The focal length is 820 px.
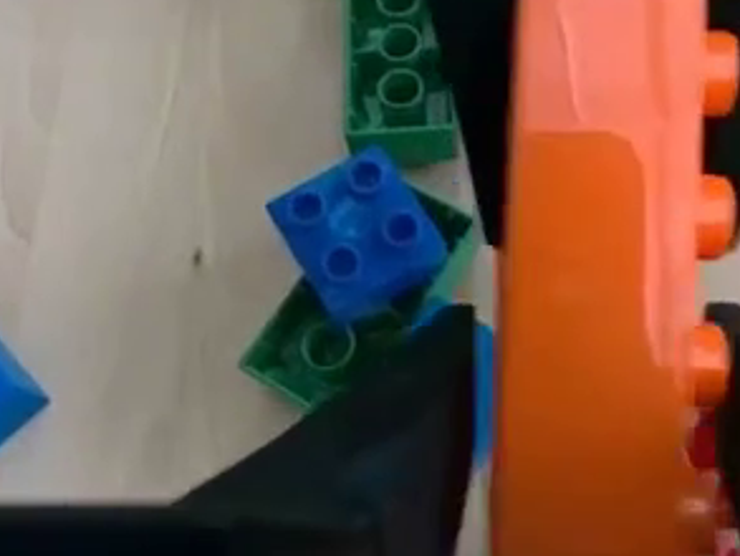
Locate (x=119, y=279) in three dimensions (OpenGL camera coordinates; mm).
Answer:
(-69, 0, -249)

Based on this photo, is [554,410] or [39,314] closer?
[554,410]

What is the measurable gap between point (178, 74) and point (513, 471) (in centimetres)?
21.5

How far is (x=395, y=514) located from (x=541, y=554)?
0.031m

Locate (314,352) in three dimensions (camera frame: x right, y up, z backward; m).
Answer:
(-0.013, -0.018, -0.212)

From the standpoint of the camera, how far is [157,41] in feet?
0.912

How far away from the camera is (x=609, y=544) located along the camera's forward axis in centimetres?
8.9

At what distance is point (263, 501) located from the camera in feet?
0.206

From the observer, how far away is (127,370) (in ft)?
0.784

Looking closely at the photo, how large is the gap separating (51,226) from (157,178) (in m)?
0.033

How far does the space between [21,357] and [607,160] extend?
0.202m

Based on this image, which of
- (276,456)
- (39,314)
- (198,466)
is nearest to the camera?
(276,456)

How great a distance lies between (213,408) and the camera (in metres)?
0.232

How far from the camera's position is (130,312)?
245 mm

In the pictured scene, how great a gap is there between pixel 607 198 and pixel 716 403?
0.088 ft

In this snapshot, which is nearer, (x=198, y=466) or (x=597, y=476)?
(x=597, y=476)

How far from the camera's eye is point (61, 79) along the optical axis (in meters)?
0.277

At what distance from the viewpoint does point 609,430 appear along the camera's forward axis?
8.8 centimetres

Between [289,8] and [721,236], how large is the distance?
0.218m

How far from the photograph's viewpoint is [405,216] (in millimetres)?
195

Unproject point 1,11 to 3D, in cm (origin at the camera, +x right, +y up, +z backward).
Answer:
(-12.1, 9.0, -29.0)

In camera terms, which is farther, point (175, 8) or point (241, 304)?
point (175, 8)

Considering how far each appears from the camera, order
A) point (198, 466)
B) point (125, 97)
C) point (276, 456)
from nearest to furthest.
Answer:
point (276, 456)
point (198, 466)
point (125, 97)
